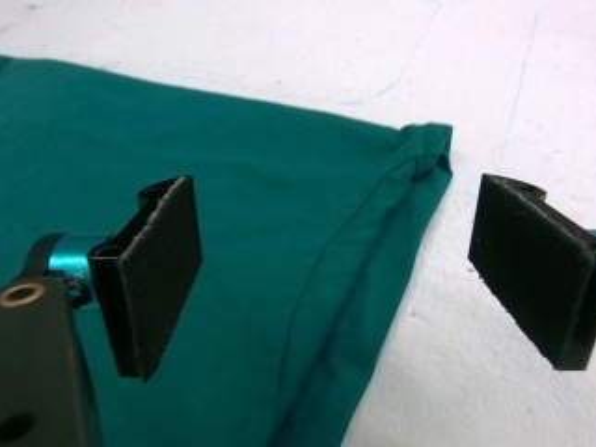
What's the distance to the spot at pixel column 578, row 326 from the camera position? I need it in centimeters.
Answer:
Roughly 7.7 cm
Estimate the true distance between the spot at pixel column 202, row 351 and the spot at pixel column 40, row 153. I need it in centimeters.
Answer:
Roughly 17.7 cm
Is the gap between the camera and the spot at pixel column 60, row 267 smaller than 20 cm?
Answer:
Yes
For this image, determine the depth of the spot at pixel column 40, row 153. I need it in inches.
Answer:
Roughly 9.7 in
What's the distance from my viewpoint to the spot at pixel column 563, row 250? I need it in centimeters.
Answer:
Roughly 7.8 cm
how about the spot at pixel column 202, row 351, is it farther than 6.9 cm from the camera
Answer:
Yes
